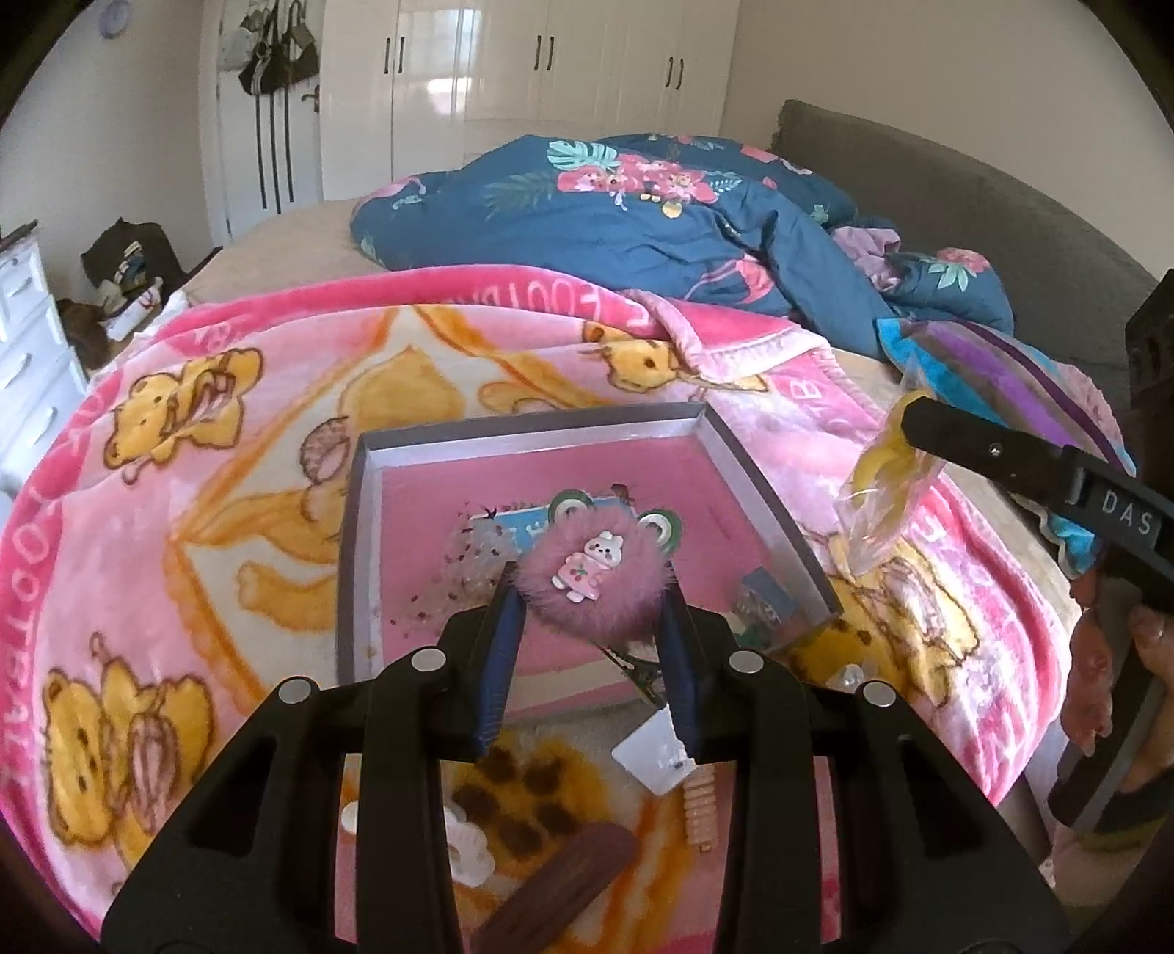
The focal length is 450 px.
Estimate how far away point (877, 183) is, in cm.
119.3
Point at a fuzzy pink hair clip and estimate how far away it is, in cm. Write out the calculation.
Pixel: (596, 574)
Opposite edges: (581, 638), (609, 506)
Span in pixels = √((609 - 581)² + (638 - 506)²) = 135 px
Physical span ≈ 3.3 cm
Depth = focal length × physical span / span in pixels = 450 × 3.3 / 135 = 11.0 cm
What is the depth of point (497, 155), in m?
0.587
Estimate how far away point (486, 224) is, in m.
0.532
